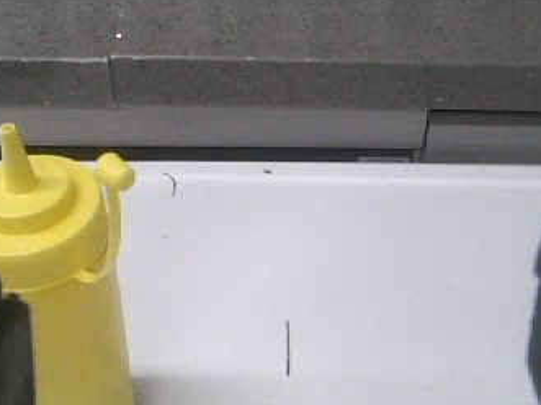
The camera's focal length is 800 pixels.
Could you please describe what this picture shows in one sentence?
A yellow squeeze bottle with a pointed nozzle and attached cap stands on the left in front of a white surface, with a grey countertop behind it and dark gripper parts at the edges.

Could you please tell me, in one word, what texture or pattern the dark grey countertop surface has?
Speckled

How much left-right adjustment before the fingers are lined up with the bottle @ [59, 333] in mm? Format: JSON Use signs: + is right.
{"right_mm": -84}

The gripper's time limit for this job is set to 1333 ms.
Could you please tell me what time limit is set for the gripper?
The gripper's time limit is set to 1333 ms.

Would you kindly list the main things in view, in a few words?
Yellow squeeze bottle, white surface, grey countertop, dark gripper fingers

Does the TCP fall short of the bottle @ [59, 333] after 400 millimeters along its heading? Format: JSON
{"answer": false}

